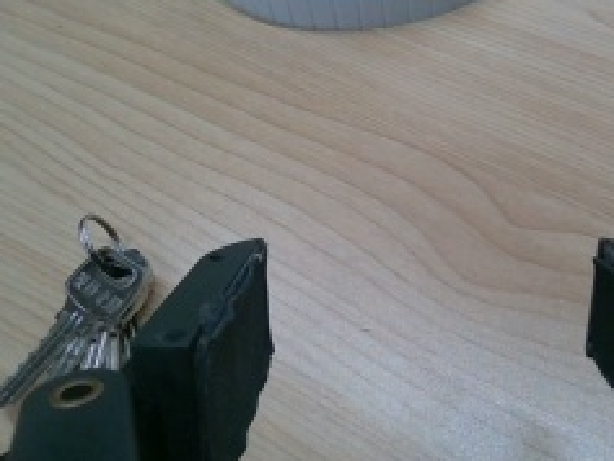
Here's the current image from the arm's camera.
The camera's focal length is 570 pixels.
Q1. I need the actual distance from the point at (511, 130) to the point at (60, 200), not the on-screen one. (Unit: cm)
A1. 16.3

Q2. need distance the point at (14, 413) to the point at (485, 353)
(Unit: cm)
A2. 13.4

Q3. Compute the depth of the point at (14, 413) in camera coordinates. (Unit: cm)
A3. 17.0

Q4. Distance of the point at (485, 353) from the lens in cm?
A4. 14.8

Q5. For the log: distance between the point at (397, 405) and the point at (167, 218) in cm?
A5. 10.3

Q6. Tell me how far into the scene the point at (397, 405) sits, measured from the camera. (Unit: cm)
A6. 14.5

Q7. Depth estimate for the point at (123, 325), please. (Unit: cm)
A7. 17.0

